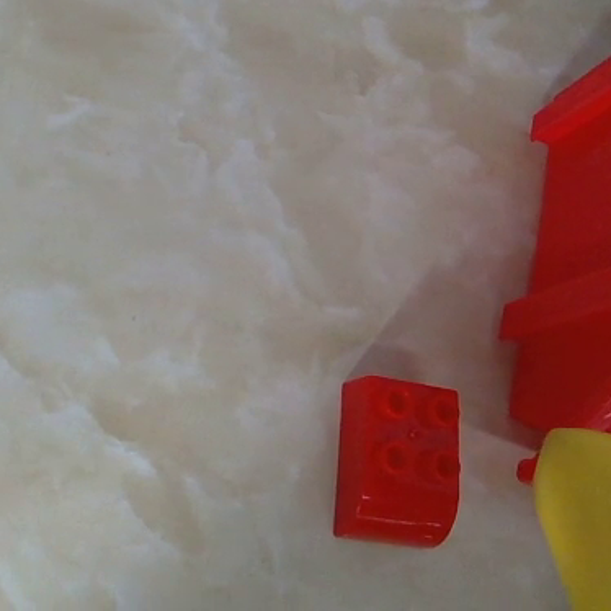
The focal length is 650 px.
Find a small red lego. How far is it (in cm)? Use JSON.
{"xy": [397, 438], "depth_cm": 19.2}
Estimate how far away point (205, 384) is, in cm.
20.4
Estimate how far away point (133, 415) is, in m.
0.196
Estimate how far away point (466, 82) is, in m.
0.276
